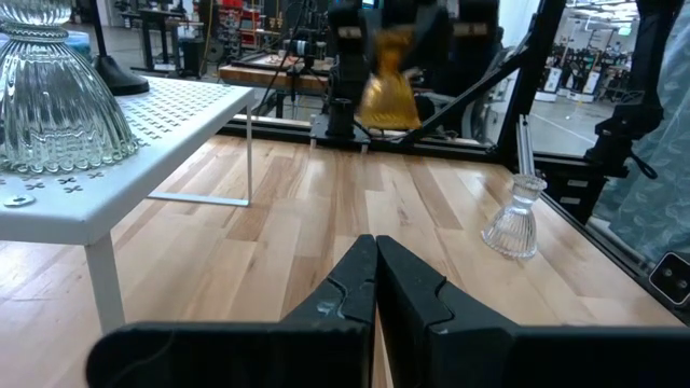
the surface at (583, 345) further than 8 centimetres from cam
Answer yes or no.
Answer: No
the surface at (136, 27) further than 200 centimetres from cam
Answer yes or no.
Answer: Yes
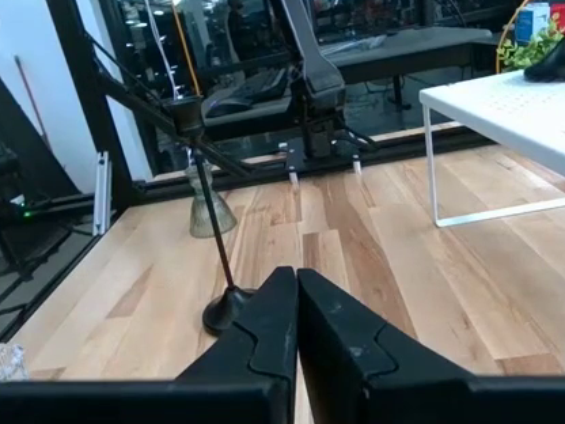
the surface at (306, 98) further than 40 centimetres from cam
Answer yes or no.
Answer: Yes
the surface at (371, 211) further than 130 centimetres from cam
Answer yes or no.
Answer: No
